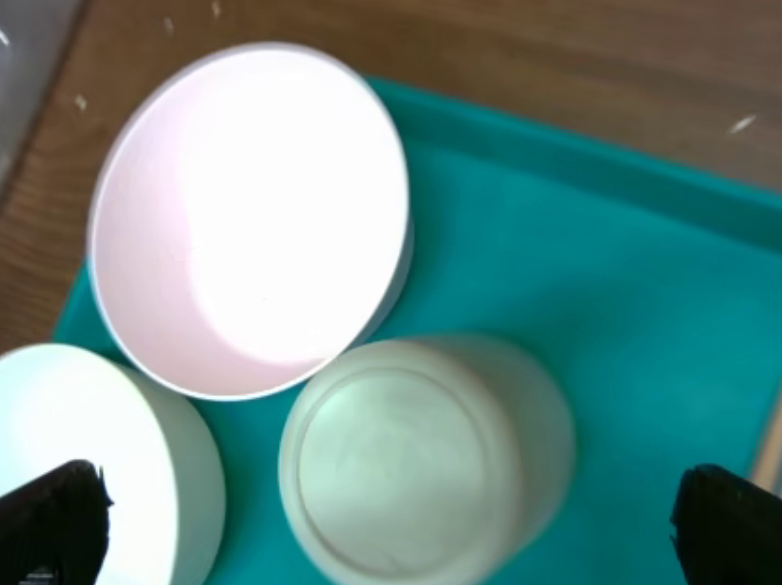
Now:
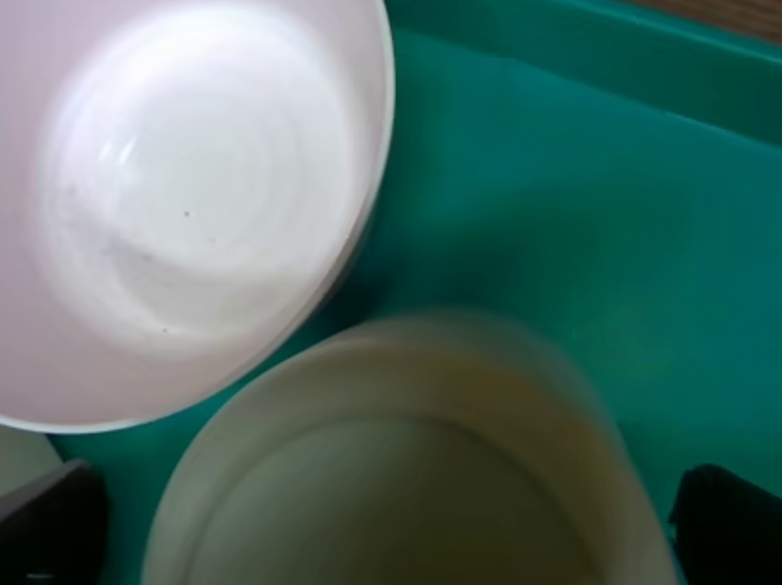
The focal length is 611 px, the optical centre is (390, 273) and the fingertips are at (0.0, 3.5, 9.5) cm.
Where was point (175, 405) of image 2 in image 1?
[283, 384]
